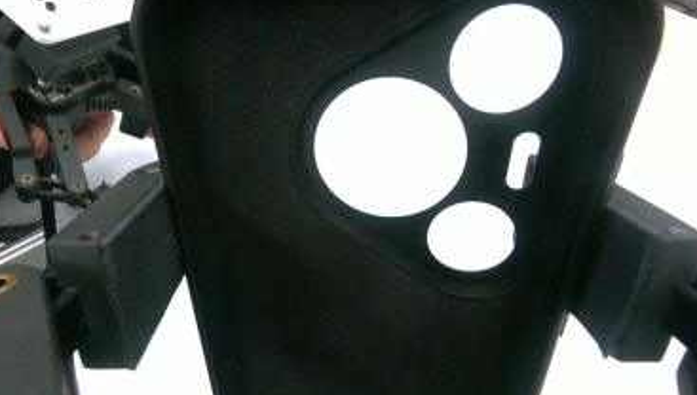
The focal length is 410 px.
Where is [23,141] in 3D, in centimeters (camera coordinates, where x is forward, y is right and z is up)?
(20.3, -16.9, 2.9)

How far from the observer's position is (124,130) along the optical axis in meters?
0.268

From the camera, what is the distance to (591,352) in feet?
0.754

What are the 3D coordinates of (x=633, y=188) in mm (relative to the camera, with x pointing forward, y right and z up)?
(283, 189, 6)

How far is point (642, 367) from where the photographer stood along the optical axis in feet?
0.730

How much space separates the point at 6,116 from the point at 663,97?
43.7cm

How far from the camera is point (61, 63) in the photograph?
0.201 meters

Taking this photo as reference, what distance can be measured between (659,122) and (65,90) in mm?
397

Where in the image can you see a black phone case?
(378, 207)

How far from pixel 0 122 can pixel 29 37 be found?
0.051 metres

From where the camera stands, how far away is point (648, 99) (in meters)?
0.326

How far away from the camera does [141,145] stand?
38.4 cm

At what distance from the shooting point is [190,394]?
246 mm

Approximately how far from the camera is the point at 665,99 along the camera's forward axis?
32.3 cm

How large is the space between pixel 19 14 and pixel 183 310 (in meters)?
0.195
